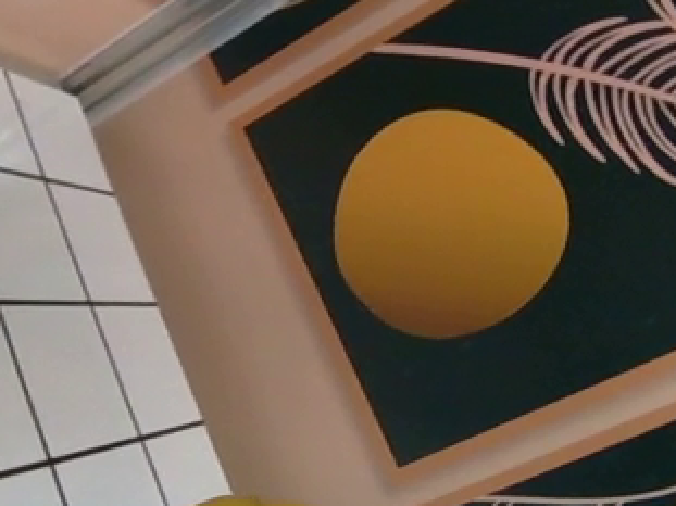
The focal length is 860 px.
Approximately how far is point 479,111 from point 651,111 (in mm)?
121

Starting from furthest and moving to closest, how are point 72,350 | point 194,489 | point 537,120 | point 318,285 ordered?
point 318,285, point 537,120, point 194,489, point 72,350

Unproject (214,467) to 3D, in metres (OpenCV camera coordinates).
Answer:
(-0.094, 0.161, 0.644)

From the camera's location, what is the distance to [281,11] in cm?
73.0

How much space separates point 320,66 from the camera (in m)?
0.717

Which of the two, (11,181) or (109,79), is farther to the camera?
(109,79)

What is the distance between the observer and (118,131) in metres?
0.749

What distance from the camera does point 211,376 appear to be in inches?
27.52

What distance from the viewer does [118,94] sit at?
75.6 centimetres

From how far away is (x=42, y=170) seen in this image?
613 millimetres

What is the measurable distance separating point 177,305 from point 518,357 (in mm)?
273

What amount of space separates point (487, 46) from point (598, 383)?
26.4 centimetres

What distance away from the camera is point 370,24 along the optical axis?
2.311 ft

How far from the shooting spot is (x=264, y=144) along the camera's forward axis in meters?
0.728

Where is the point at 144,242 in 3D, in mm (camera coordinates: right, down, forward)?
(-163, -9, 712)

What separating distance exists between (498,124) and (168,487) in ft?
1.181

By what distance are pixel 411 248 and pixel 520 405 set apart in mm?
142

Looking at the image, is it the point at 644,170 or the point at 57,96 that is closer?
the point at 644,170

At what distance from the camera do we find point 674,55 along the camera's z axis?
63.1 centimetres

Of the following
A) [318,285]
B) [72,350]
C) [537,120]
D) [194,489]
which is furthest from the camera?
[318,285]

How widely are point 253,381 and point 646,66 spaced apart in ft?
1.263

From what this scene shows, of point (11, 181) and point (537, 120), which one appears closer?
point (11, 181)

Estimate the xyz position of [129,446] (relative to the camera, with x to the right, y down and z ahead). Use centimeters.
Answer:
(-13.7, 12.6, 55.4)
